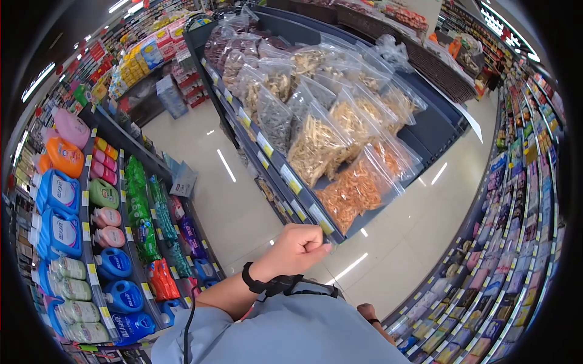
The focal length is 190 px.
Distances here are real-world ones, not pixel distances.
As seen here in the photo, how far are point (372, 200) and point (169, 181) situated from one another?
1.723m

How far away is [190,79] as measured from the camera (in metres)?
2.107

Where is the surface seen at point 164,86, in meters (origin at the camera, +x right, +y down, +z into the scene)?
(-1.696, -1.228, 1.959)

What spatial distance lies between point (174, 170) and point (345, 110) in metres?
1.711

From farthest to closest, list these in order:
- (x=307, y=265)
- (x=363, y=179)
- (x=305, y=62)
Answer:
(x=305, y=62) > (x=363, y=179) > (x=307, y=265)

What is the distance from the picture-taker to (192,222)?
151.3cm

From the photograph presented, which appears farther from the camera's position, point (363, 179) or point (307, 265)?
point (363, 179)

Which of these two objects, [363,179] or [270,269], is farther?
[363,179]

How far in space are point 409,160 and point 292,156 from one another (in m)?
0.337

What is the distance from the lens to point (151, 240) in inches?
32.48

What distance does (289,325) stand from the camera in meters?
0.236

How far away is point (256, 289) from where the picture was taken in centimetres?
32.2

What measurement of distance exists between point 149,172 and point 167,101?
1497 mm

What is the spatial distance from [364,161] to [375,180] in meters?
0.052

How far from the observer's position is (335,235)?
41.7 centimetres

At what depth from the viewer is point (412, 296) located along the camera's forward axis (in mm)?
1183

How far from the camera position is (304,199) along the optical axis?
0.479 meters

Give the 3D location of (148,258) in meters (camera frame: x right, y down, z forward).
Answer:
(-0.798, 0.481, 0.772)

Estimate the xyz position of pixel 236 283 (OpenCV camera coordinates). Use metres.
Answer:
(-0.102, 0.219, 0.321)

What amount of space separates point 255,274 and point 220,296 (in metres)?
0.092

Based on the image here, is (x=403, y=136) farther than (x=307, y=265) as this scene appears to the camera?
Yes

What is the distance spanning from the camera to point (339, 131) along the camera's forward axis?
389 millimetres

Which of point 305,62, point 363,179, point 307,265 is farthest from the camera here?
point 305,62
